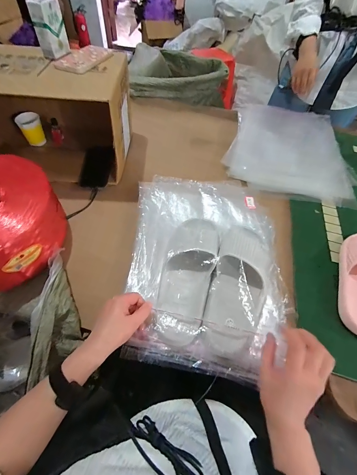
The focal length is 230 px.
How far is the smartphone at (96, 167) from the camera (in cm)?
64.7
